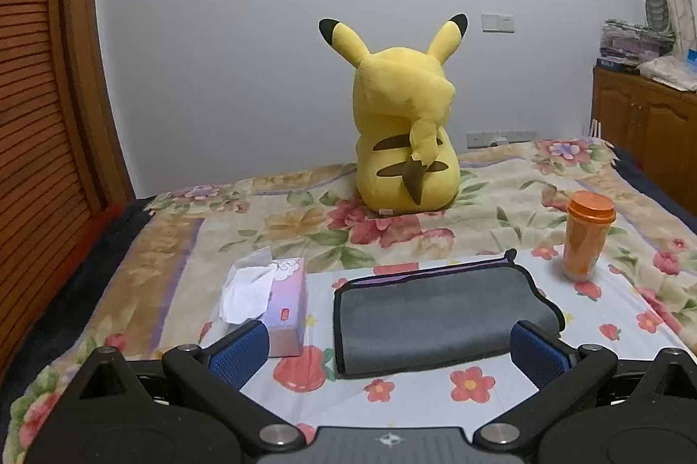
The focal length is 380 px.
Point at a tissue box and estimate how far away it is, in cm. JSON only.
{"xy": [283, 319], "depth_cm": 43.8}
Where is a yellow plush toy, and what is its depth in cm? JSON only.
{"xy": [403, 94], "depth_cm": 68.5}
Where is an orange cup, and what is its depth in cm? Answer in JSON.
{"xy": [591, 212], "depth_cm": 49.2}
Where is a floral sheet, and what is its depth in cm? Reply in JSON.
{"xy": [160, 296], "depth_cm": 56.3}
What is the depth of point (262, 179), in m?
1.027
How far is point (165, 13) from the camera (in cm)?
126.8
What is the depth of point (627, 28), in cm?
135.7
